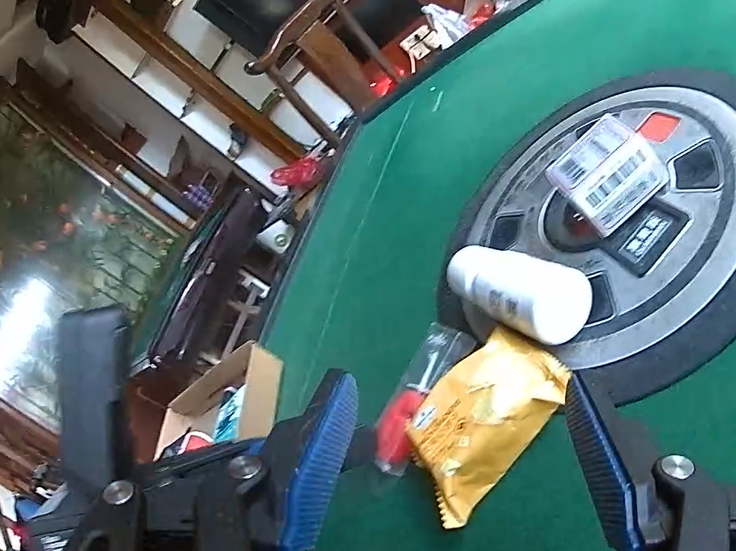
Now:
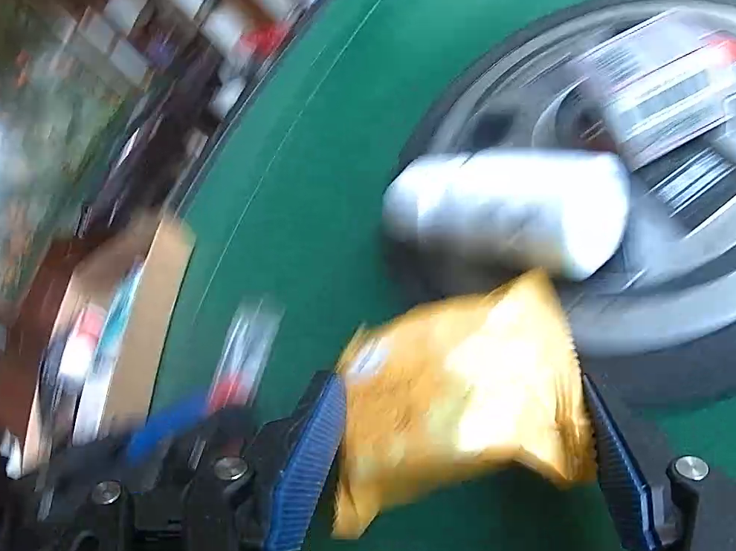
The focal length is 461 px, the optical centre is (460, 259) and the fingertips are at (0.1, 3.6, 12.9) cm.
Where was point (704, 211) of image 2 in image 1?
[655, 255]
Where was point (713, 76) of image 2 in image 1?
[647, 152]
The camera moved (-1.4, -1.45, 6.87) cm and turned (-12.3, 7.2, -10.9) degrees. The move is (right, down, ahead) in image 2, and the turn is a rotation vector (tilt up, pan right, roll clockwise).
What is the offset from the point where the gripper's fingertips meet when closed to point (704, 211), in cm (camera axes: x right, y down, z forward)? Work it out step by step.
In image 1: (655, 255)
Lens distortion: too large to triangulate
Depth by eye ~ 13.7 cm
Right of the camera ~ 8.1 cm
Down from the camera ~ -1.6 cm
Offset = (right, down, depth) - fingertips = (8.1, -1.6, 13.7) - (0.1, 3.6, 12.9) = (8.0, -5.2, 0.8) cm
Between the fingers? no
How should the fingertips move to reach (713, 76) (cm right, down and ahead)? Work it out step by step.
In image 1: (647, 152)
Lens distortion: too large to triangulate
Depth by eye ~ 13.3 cm
Right of the camera ~ 8.7 cm
Down from the camera ~ -6.4 cm
Offset = (right, down, depth) - fingertips = (8.7, -6.4, 13.3) - (0.1, 3.6, 12.9) = (8.6, -10.0, 0.4) cm
Between the fingers? no
